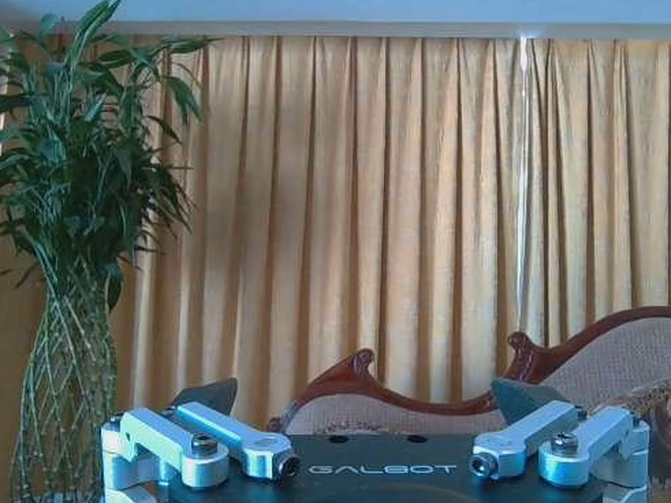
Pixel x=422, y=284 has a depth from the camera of 8.2 ft.
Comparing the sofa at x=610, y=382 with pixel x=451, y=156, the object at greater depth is pixel x=451, y=156.
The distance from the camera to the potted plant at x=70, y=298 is 6.0 ft.
